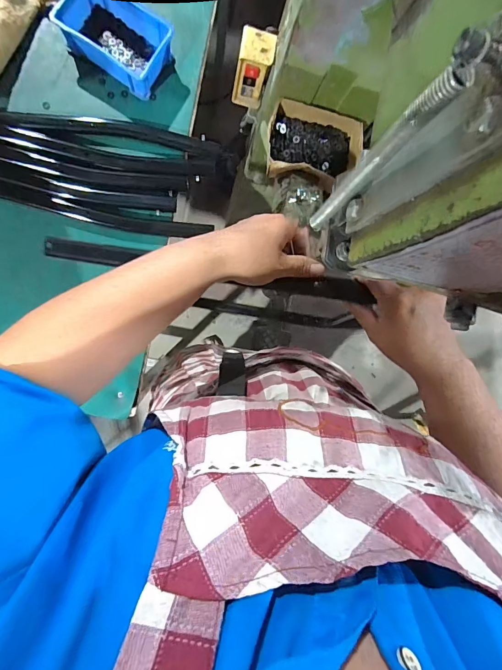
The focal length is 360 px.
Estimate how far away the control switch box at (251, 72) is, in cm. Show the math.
Edge pixels: (260, 29), (246, 108)
Real size ≈ 12.5 cm
Size in the image = √((260 - 246)² + (108 - 29)²) = 80 px
Depth = focal length × real size / size in the image = 360 × 12.5 / 80 = 56.2 cm
